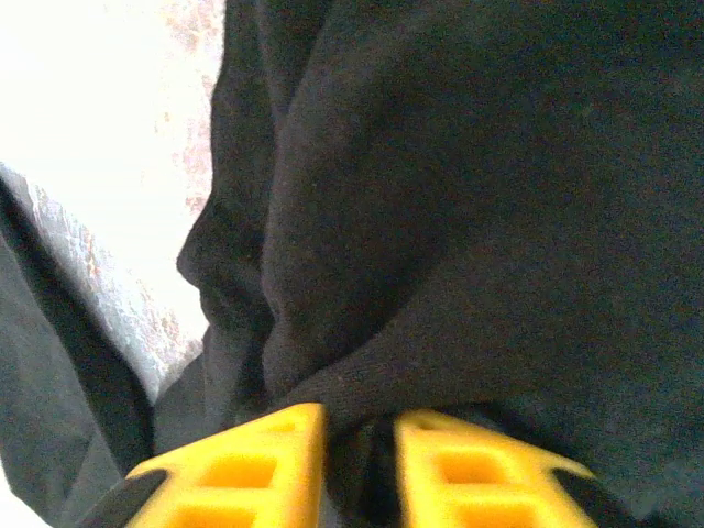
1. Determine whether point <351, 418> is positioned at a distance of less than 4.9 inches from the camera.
yes
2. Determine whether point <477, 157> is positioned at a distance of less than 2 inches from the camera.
no
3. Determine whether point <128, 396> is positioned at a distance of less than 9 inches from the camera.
yes
